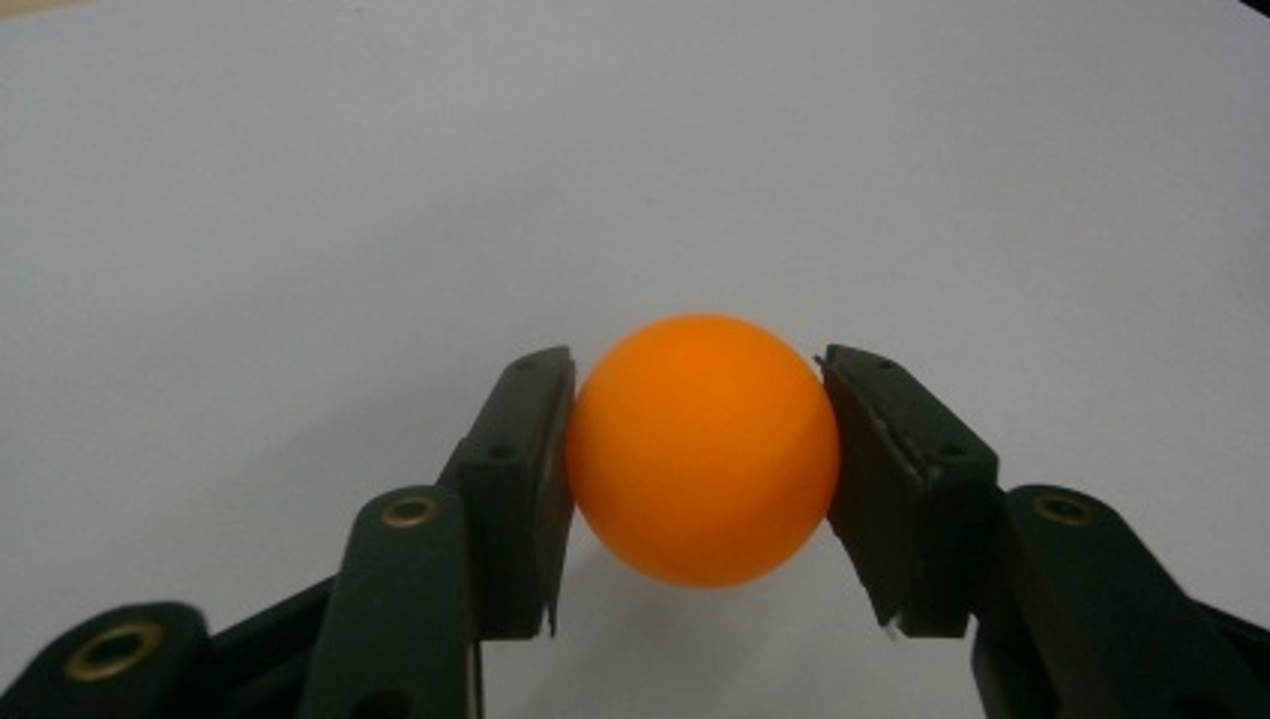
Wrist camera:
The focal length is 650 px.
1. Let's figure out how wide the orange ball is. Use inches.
1.4 in
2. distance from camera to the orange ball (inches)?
It's about 2.9 in away.
